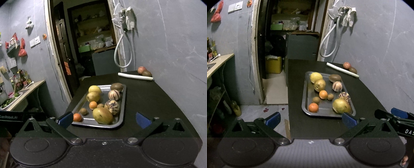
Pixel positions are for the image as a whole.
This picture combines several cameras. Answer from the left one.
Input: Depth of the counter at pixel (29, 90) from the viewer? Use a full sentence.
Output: The estimated depth of the counter at pixel (29, 90) from the camera is 0.840 m.
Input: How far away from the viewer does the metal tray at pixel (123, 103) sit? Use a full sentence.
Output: The metal tray at pixel (123, 103) sits 0.380 m from the camera.
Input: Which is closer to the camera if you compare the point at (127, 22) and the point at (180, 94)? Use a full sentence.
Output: Of the point at (127, 22) and the point at (180, 94), the shallower in depth is the point at (180, 94).
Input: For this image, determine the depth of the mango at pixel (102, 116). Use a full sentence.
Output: The mango at pixel (102, 116) lies at roughly 0.290 m from the camera.
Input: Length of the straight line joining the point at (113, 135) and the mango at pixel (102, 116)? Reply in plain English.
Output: Straight-line distance, the point at (113, 135) to the mango at pixel (102, 116): 0.069 m.
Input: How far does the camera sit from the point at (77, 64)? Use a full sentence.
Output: The camera is separated from the point at (77, 64) by 1.850 m.
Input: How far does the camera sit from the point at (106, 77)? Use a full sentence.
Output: From where the picture was taken, the point at (106, 77) is about 0.720 m away.
